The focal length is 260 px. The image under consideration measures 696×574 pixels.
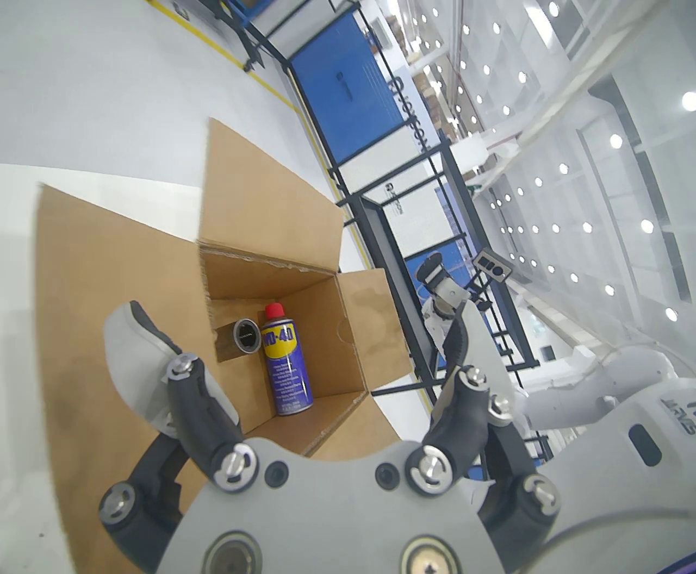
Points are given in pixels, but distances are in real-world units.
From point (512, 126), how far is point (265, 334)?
17.889 ft

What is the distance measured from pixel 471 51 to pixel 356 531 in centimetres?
641.1

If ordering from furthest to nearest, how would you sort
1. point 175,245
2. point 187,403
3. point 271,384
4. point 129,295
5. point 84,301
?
point 271,384
point 175,245
point 129,295
point 84,301
point 187,403

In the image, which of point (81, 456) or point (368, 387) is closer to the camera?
point (81, 456)

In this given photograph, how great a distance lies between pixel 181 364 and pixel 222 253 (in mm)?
210

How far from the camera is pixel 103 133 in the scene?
0.986 m

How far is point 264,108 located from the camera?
2.280 metres

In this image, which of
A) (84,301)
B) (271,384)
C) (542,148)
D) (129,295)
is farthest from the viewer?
(542,148)

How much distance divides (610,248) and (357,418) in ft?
18.598

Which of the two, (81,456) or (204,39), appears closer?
(81,456)

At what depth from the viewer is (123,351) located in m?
0.080

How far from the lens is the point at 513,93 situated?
164.83 inches

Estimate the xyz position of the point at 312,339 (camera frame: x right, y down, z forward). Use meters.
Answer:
(-0.041, 0.095, 0.513)

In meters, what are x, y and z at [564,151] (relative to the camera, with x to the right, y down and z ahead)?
(3.876, -2.348, 4.076)

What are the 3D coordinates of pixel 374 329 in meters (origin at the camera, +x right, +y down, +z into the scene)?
(0.083, 0.075, 0.518)

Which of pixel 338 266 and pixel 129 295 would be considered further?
pixel 338 266

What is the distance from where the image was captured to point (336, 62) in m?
2.880

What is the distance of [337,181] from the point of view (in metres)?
3.100

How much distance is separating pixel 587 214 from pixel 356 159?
161.49 inches

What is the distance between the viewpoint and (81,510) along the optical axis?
100mm

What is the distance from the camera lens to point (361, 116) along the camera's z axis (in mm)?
2896

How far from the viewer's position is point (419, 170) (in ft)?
8.902

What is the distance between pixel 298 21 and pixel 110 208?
3657mm
